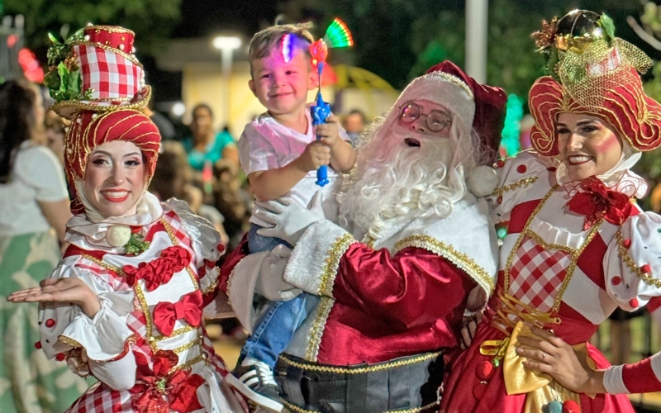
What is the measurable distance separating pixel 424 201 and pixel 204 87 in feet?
62.0

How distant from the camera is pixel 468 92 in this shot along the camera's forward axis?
9.33 feet

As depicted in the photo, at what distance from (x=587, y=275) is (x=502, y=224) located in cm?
56

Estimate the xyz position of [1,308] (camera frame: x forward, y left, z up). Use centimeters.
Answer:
(448, 174, -54)

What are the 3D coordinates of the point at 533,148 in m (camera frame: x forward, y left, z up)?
(2.88, -0.69, 0.20)

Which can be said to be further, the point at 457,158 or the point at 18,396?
the point at 18,396

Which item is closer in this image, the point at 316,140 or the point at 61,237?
the point at 316,140

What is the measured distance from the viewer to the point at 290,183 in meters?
2.74

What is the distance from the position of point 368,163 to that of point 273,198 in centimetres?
37

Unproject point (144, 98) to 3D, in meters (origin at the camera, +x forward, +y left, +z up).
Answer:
(2.88, 0.63, 0.37)

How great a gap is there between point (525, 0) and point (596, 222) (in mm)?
10718

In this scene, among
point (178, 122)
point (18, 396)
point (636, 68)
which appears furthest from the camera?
point (178, 122)

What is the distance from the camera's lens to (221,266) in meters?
3.06

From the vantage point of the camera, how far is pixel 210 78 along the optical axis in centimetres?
2111

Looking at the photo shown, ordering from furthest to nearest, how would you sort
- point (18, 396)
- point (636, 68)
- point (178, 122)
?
point (178, 122)
point (18, 396)
point (636, 68)

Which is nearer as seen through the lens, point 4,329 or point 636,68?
point 636,68

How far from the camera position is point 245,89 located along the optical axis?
62.1 ft

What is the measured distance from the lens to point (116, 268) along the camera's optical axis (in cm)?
278

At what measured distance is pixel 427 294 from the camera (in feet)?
8.61

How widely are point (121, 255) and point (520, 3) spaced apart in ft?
35.7

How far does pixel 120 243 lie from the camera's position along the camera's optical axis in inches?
108

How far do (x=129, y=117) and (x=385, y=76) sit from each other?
41.6ft

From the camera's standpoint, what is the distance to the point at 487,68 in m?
12.5
